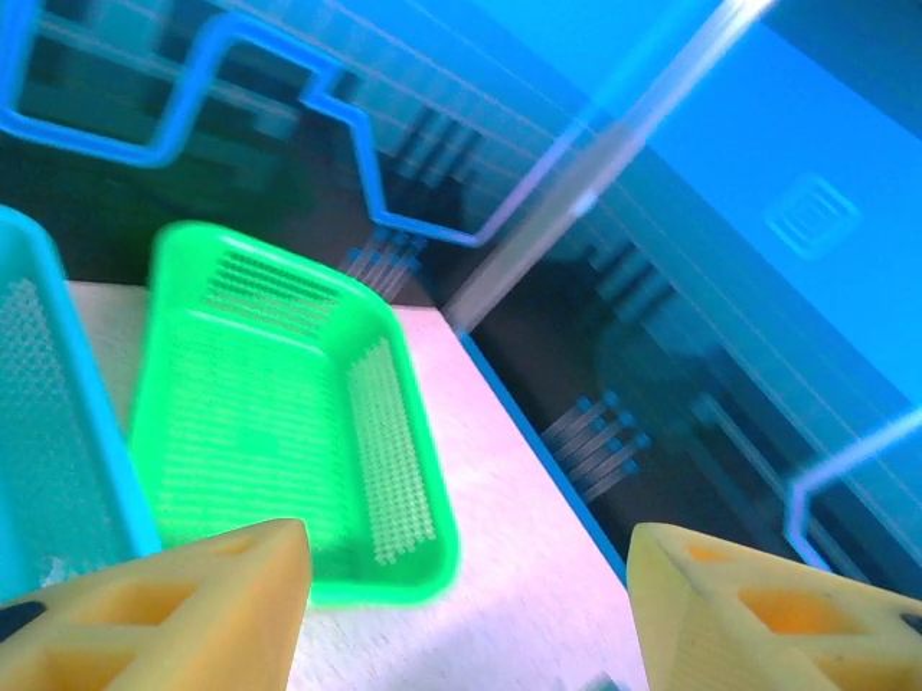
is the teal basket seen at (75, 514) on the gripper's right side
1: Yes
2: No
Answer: 2
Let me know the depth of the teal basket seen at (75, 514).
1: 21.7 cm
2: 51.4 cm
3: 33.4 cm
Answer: 3
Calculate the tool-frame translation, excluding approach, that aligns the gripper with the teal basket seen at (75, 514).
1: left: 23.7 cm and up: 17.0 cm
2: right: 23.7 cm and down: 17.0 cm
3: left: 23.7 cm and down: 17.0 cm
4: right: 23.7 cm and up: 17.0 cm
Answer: 3
